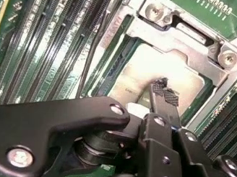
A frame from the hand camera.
<question>Find the real distance, not the image one, between the cpu cover at [190, 35] and the spot at pixel [175, 126]. Use a full sentence.</question>
<answer>The distance separating the cpu cover at [190, 35] and the spot at pixel [175, 126] is roughly 1.8 inches.</answer>
<question>Tell me how far into the scene the cpu cover at [190, 35] sits, measured from the camera. Use a full sentence.</question>
<answer>The distance between the lens and the cpu cover at [190, 35] is 5.6 inches.</answer>
<question>Could you work out the distance between the spot at pixel [87, 87] and the spot at pixel [13, 57]? Use a full sentence.</question>
<answer>The estimated distance from the spot at pixel [13, 57] to the spot at pixel [87, 87] is 1.6 inches.</answer>
<question>distance camera the spot at pixel [217, 37]
Tell me briefly.</question>
<answer>The spot at pixel [217, 37] sits 5.6 inches from the camera.</answer>
<question>Distance of the spot at pixel [13, 57] from camera < 11 inches? Write 1 for yes and 0 for no.</question>
<answer>1</answer>
<question>which is deeper the spot at pixel [87, 87] or the spot at pixel [175, 126]
Use a full sentence.</question>
<answer>Comparing the spot at pixel [175, 126] and the spot at pixel [87, 87], the more distant object is the spot at pixel [87, 87].</answer>
<question>Between the spot at pixel [183, 23] and the spot at pixel [217, 37], how far is it? Use a full sentence.</question>
<answer>From the spot at pixel [217, 37] to the spot at pixel [183, 23] it is 0.7 inches.</answer>
